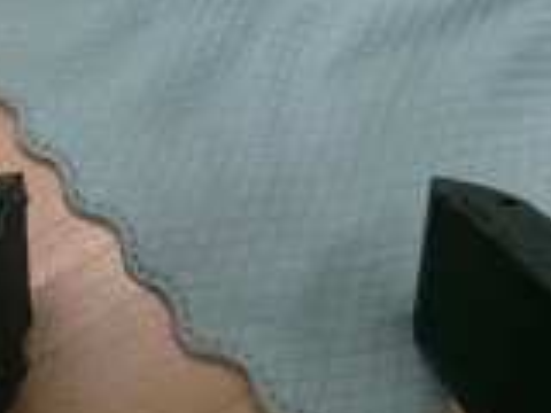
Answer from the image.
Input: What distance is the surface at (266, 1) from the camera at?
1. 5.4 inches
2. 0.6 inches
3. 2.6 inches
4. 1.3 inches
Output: 1.
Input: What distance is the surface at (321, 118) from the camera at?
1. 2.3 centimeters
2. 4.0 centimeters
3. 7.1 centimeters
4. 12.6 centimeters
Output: 4.
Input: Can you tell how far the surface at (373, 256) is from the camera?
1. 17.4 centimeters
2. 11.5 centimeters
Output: 2.
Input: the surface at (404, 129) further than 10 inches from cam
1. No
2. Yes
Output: 1.
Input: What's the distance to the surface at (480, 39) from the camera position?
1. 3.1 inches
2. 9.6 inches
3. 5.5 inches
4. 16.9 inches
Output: 3.
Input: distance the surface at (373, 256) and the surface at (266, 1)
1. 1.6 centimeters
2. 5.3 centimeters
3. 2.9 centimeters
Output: 2.
